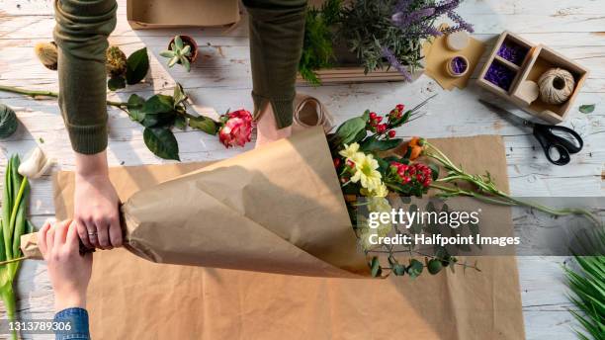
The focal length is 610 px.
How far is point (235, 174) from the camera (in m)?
0.879
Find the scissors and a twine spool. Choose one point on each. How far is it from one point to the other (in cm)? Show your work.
Scissors: pixel (546, 135), depth: about 120.7 cm
Twine spool: pixel (556, 86), depth: about 118.6 cm
Difference across the image: about 9.6 cm
Depth difference = 120.7 - 118.6 = 2.1 cm
Distance = sqrt(difference across the image^2 + depth difference^2) = sqrt(9.6^2 + 2.1^2) = 9.8 cm
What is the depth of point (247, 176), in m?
0.878
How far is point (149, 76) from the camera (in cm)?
120.8
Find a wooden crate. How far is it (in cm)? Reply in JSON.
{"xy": [359, 75], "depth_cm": 117.7}
